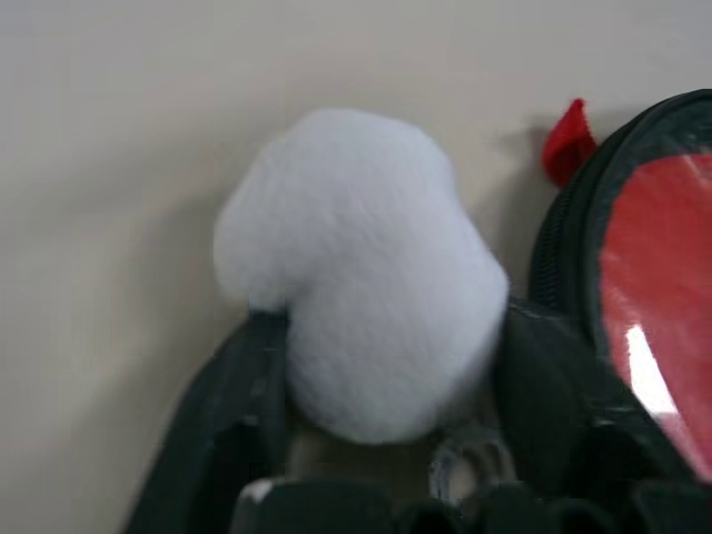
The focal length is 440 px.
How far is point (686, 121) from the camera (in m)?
0.134
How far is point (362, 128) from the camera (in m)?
0.085
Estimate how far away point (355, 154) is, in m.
0.081
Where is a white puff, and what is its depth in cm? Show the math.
Pixel: (345, 228)
Edges: (279, 139), (458, 411)
Size in the image = sqrt((458 - 279)^2 + (411 - 139)^2) = 326 px
True size: about 6.2 cm
Distance = focal length * true size / size in the image = 440 * 6.2 / 326 = 8.4 cm
